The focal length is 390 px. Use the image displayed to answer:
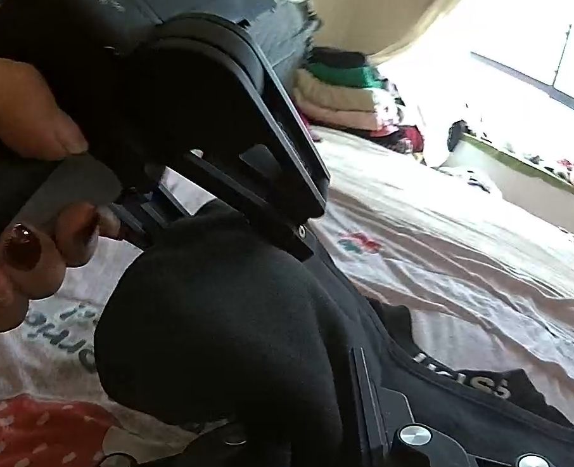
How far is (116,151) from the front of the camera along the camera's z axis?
0.10 m

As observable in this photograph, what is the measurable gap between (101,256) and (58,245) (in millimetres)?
238

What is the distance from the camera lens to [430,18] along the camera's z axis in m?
2.16

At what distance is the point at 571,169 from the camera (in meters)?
2.29

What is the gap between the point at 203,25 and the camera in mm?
88

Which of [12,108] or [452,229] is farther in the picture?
[452,229]

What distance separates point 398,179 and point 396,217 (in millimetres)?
502

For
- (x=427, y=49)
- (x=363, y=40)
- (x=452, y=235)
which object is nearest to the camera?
(x=452, y=235)

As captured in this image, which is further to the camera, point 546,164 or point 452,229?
point 546,164

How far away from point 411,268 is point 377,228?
10.7 cm

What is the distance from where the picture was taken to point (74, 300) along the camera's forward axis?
0.798 feet

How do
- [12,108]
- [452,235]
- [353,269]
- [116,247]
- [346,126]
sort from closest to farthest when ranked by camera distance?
[12,108] → [116,247] → [353,269] → [452,235] → [346,126]

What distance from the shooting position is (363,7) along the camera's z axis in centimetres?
256.0

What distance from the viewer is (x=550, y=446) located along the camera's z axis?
0.646 ft

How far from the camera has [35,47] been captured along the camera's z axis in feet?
0.24

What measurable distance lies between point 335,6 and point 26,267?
9.229 feet

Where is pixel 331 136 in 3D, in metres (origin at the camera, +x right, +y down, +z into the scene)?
(0.167, -0.379, 1.484)

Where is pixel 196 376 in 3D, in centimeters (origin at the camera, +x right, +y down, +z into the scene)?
(-2.3, 3.5, 9.1)

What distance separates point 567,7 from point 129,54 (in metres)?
3.87

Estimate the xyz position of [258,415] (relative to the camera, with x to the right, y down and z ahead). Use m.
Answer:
(-0.008, 0.044, 0.087)

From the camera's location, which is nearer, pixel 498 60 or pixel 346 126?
pixel 346 126

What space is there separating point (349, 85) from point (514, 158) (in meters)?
1.43

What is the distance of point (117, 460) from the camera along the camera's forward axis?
0.07 m
